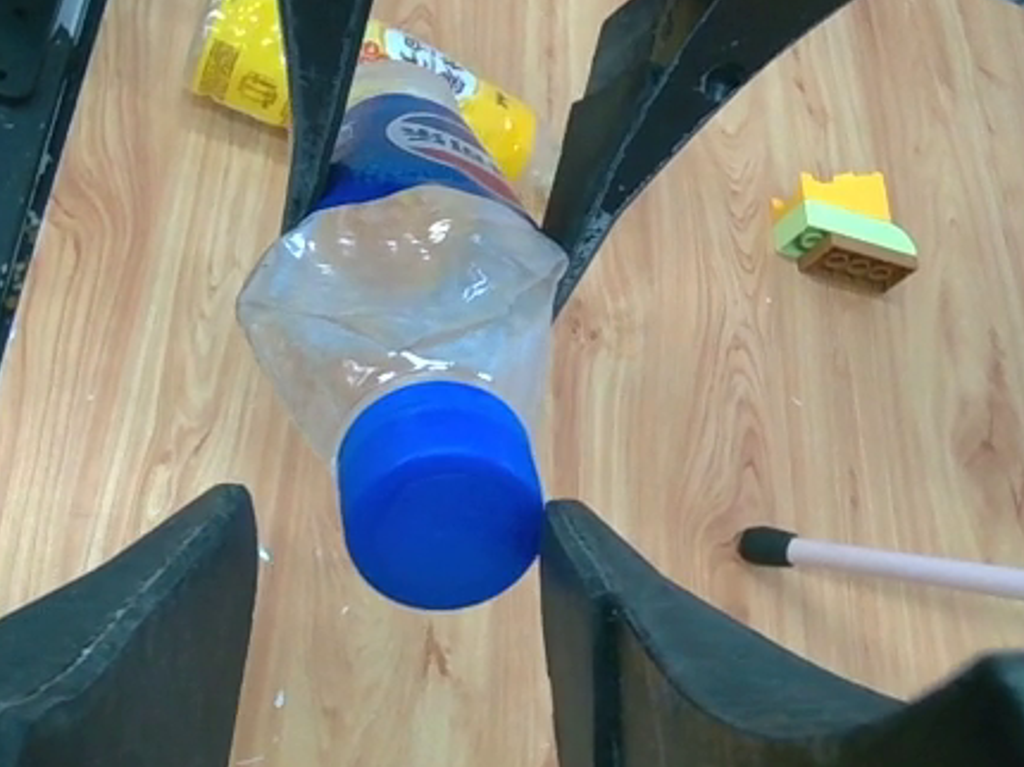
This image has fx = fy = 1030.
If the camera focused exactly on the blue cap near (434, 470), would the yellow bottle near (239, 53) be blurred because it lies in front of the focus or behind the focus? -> Behind the focus.
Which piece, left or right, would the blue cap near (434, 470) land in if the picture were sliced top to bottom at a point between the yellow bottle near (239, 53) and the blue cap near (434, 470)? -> Right.
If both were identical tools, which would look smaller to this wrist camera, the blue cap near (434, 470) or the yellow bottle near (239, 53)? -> The yellow bottle.
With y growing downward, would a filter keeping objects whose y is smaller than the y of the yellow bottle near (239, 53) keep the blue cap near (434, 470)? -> No.
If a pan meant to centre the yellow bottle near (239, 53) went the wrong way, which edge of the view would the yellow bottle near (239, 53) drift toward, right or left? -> Left.
